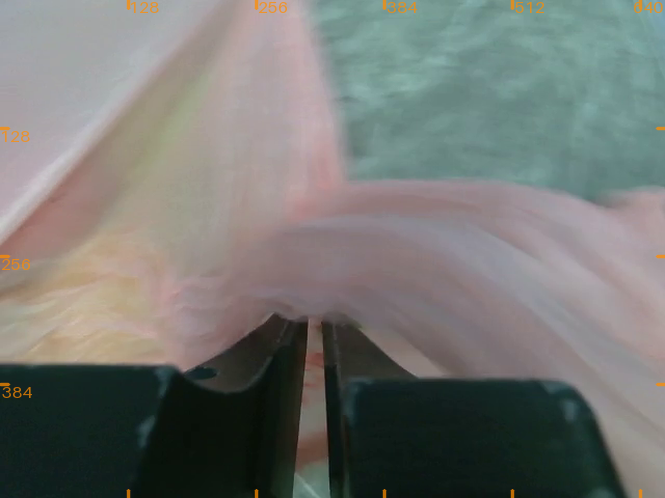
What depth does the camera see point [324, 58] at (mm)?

276 mm

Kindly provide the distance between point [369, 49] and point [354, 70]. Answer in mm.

21 mm

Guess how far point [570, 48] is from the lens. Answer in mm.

364 mm

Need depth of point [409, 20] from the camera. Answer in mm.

302 mm

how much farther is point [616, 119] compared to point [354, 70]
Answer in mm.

98 mm

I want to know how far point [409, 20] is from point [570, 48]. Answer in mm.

170 mm

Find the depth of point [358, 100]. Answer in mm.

284 mm

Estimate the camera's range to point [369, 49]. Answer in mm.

289 mm

